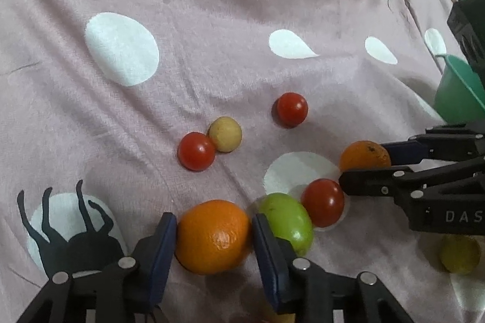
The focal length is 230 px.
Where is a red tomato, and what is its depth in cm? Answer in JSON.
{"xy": [323, 202], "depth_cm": 12.9}
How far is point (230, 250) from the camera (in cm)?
10.9
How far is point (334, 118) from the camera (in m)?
0.197
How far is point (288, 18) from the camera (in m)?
0.237
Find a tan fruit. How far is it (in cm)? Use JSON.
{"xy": [225, 134], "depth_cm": 17.4}
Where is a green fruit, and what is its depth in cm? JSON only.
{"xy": [288, 227], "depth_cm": 11.8}
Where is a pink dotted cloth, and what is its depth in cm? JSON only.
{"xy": [67, 105], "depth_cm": 13.4}
